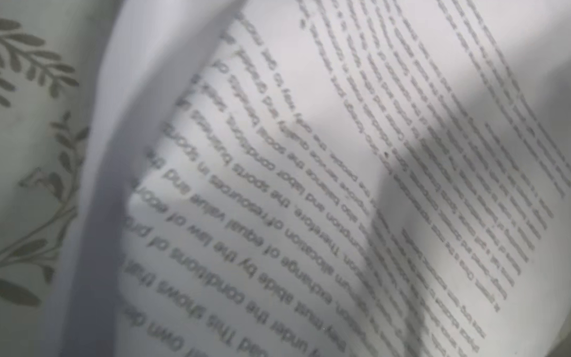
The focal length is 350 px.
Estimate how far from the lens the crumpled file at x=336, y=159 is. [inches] 4.3 inches.
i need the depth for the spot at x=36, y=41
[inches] 4.2 inches.
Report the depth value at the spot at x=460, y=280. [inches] 4.9 inches.
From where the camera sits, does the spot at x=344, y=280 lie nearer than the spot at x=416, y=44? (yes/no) Yes.
